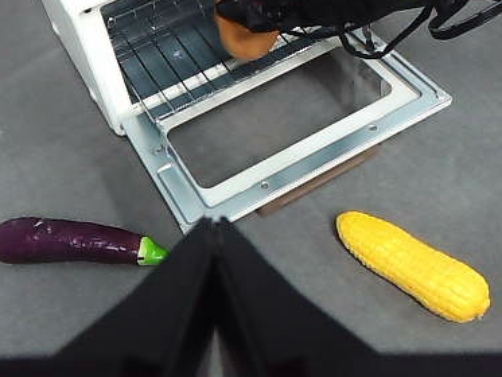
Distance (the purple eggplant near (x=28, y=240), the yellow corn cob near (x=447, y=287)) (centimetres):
36.1
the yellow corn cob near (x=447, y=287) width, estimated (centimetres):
4.0
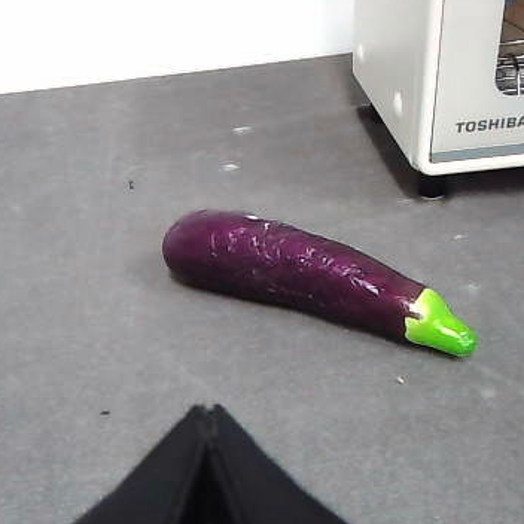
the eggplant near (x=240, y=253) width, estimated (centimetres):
3.7
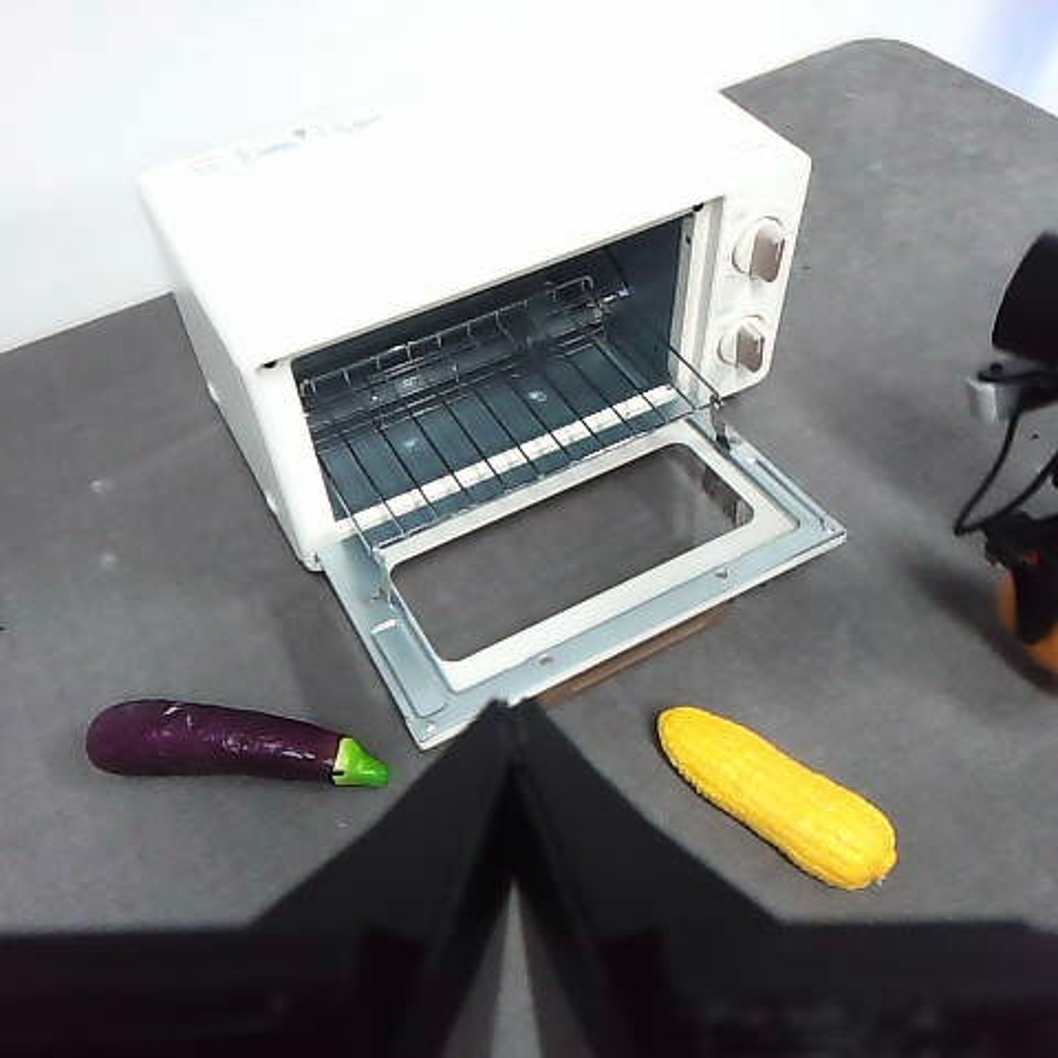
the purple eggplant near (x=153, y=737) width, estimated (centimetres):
3.4
